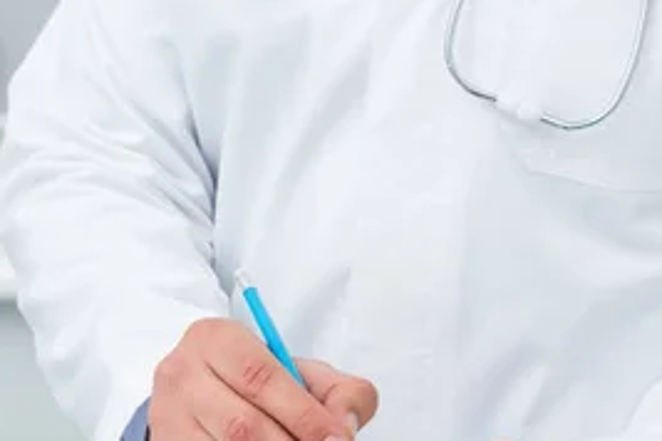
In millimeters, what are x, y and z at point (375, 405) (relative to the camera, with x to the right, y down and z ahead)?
(23, 96, 980)

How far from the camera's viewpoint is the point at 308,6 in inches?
42.0

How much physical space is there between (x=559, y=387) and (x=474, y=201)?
0.13 metres

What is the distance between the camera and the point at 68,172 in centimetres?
116

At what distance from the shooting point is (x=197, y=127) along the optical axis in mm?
1177

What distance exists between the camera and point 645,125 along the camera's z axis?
1023 millimetres

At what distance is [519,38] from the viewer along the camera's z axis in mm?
1031

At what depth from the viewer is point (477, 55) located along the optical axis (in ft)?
3.41

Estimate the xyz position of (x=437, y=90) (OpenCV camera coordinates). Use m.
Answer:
(0.06, -0.07, 1.04)

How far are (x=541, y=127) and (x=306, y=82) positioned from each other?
14cm

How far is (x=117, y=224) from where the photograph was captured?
1.14 meters

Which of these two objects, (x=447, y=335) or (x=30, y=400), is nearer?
(x=447, y=335)

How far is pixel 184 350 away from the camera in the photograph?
1011 millimetres

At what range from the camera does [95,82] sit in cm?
118

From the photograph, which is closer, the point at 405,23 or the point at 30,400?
the point at 405,23

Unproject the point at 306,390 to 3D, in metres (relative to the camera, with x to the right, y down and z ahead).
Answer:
(-0.01, 0.09, 0.97)

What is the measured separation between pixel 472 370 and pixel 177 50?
268 mm

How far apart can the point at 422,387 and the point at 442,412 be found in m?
0.02

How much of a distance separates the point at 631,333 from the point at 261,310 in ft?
0.77

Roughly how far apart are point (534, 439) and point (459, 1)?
0.85 feet
